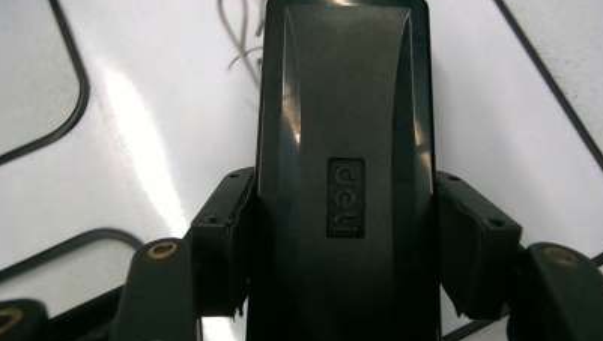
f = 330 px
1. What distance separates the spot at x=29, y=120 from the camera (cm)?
12.5
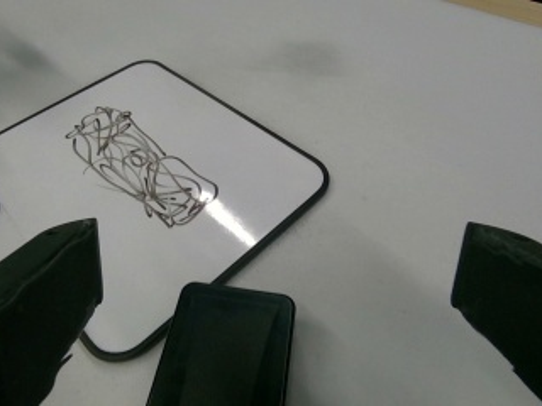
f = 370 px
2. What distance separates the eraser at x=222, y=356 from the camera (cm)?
13.6
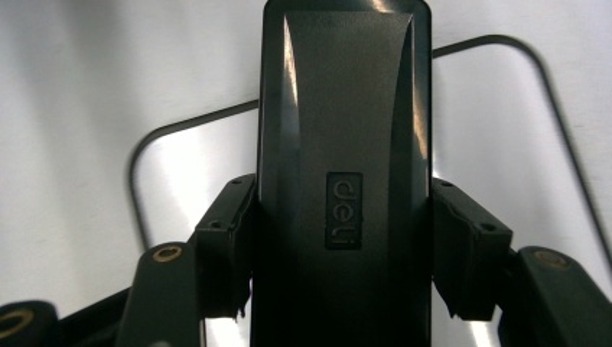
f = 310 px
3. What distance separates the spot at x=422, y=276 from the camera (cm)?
7.5
